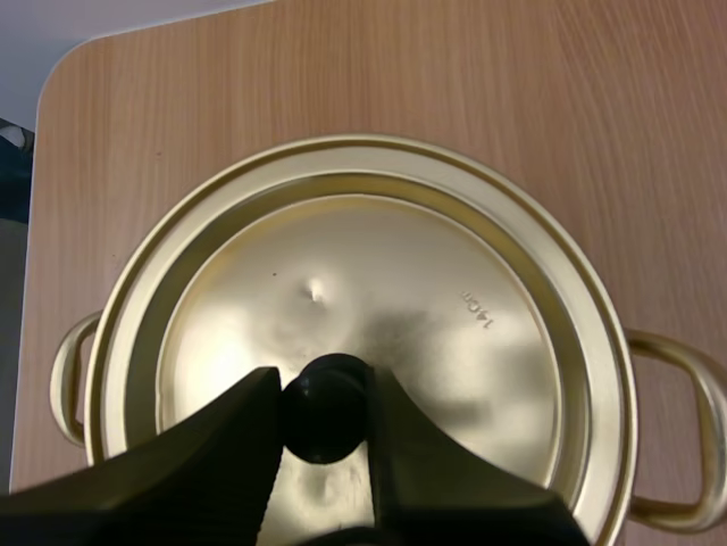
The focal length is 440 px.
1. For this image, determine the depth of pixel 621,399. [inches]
Somewhere near 5.2 inches.
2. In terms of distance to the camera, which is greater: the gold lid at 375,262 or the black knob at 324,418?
The gold lid is further away.
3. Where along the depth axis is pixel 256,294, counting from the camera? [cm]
Maybe 16.1 centimeters.
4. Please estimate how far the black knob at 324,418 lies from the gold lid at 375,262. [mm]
Around 58 millimeters, point to point.
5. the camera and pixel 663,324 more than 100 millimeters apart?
yes
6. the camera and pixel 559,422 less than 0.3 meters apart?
yes
